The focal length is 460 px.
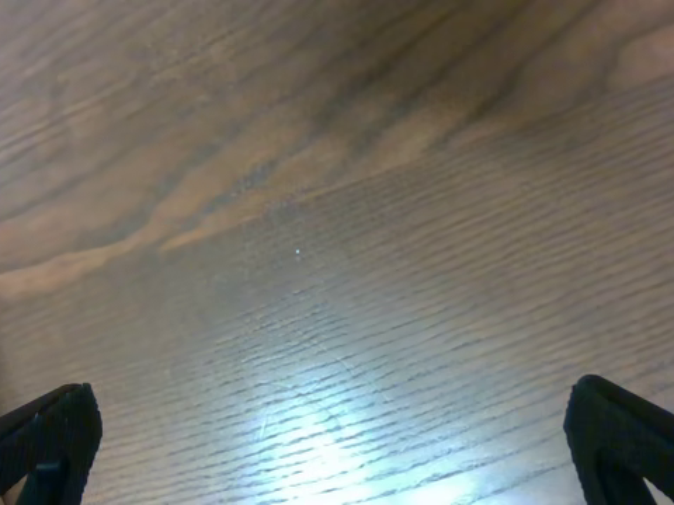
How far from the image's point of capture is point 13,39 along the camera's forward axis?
0.237 meters

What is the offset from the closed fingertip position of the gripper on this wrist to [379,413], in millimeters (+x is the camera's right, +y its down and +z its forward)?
(23, 42, 124)

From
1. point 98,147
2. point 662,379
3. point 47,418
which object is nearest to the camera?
point 47,418

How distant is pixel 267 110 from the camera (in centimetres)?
21.7

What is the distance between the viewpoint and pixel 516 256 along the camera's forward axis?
8.00 inches

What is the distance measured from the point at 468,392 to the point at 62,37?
10.70 inches

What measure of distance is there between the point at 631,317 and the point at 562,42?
121 millimetres

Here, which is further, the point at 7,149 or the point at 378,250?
the point at 7,149

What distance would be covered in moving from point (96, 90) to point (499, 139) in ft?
0.661

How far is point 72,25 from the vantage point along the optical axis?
23.1 cm

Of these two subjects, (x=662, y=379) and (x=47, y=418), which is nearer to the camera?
(x=47, y=418)

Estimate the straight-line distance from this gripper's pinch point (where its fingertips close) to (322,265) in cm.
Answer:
12.7

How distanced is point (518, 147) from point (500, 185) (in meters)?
0.018

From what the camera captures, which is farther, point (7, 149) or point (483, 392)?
point (7, 149)

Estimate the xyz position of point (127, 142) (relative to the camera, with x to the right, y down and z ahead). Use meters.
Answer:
(-0.108, -0.057, 0.230)

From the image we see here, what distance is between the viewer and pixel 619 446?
0.071m

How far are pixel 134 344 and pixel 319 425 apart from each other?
106 mm

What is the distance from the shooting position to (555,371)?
20.4cm

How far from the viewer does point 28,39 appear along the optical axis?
0.774 feet

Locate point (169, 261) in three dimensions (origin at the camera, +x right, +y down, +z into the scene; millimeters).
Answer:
(-86, 5, 231)

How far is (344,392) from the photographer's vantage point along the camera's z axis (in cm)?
22.1

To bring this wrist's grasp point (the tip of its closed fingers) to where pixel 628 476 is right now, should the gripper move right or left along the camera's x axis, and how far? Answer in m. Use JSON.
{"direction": "right", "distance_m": 0.048}

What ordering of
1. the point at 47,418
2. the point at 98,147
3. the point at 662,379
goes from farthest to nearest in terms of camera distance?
the point at 98,147
the point at 662,379
the point at 47,418

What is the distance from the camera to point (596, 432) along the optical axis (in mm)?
76

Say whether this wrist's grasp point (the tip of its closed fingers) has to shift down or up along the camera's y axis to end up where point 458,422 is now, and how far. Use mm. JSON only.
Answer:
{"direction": "down", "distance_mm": 45}

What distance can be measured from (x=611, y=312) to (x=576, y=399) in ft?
0.448

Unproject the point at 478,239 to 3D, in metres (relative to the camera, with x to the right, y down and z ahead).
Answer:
(0.063, -0.006, 0.205)
